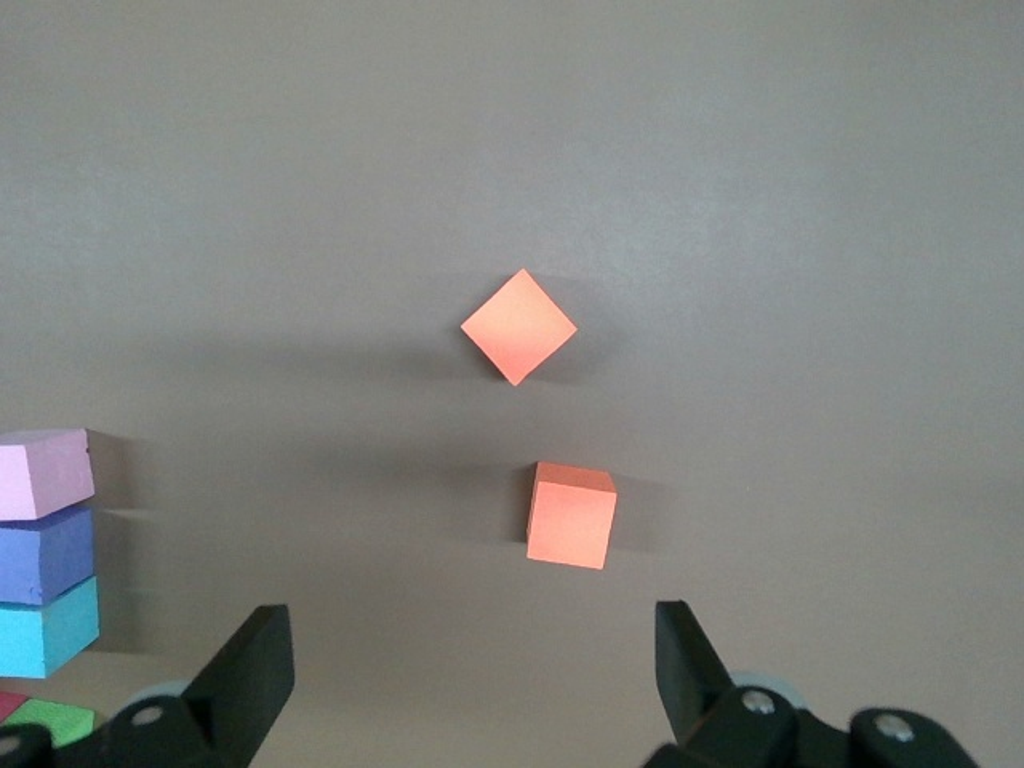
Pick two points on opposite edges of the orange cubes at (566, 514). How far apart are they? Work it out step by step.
Real span ≈ 6.2 cm
Opposite edges: (531, 510), (613, 521)
Span in the image = √((613 − 531)² + (521 − 510)²) = 83 px
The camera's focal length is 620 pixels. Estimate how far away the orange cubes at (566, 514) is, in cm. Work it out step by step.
Depth = focal length × real span / span in the image = 620 × 6.2 / 83 = 46.3 cm
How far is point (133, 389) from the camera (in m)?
0.52
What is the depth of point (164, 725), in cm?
10.0
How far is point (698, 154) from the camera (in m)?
0.48
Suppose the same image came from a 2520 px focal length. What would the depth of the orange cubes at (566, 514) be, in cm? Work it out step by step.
Depth = focal length × real span / span in the image = 2520 × 6.2 / 83 = 188.2 cm
